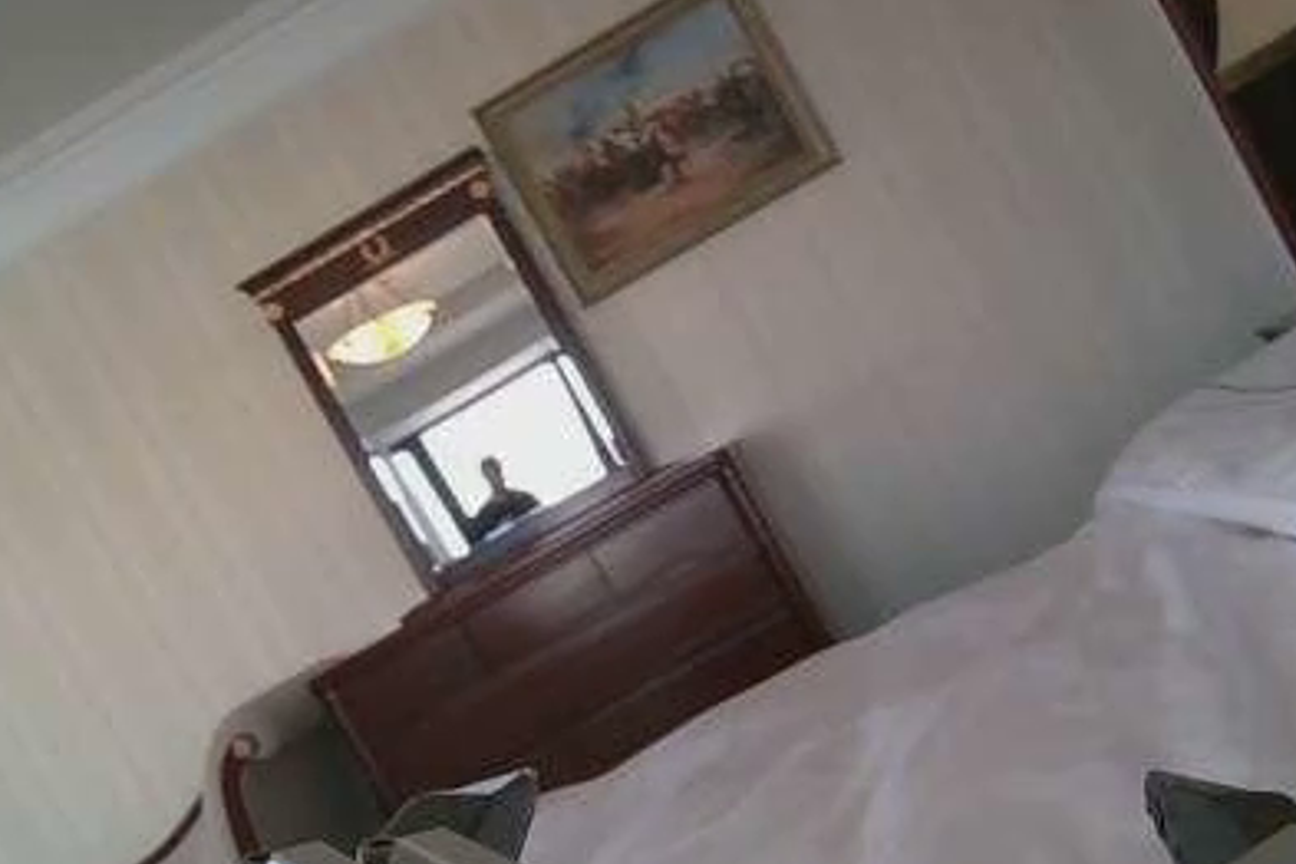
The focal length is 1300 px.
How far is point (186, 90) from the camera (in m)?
3.44
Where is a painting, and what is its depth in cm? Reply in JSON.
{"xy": [671, 126], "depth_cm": 346.3}
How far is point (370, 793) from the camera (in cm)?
341.6
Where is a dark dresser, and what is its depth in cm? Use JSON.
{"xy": [661, 605], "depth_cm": 309.3}
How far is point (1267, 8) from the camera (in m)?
2.12
